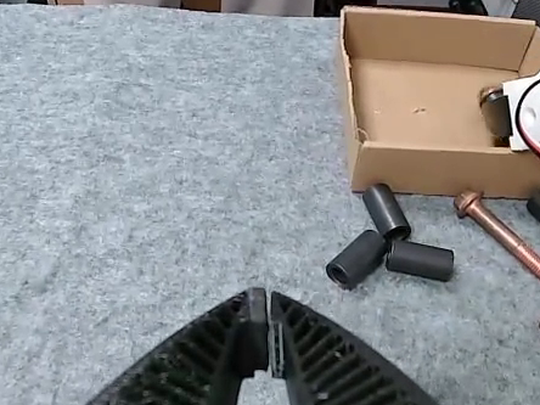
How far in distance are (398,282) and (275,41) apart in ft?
0.75

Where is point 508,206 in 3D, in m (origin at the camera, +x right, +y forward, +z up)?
(0.144, 0.329, -0.002)

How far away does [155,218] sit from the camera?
1.067 feet

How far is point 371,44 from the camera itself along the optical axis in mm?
417

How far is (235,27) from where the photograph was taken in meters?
0.45

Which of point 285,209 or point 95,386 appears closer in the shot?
point 95,386

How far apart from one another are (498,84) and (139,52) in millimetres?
272

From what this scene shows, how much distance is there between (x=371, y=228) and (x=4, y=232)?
211 millimetres

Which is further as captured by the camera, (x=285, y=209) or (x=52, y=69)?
(x=52, y=69)

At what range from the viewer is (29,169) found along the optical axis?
1.161ft

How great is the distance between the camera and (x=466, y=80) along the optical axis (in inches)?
15.99

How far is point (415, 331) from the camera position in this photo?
27.5 centimetres

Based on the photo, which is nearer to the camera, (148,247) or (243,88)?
(148,247)

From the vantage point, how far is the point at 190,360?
104mm

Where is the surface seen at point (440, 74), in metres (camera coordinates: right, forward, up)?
(0.128, 0.412, 0.096)

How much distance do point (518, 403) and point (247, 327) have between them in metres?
0.19

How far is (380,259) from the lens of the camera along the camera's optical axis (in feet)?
0.97
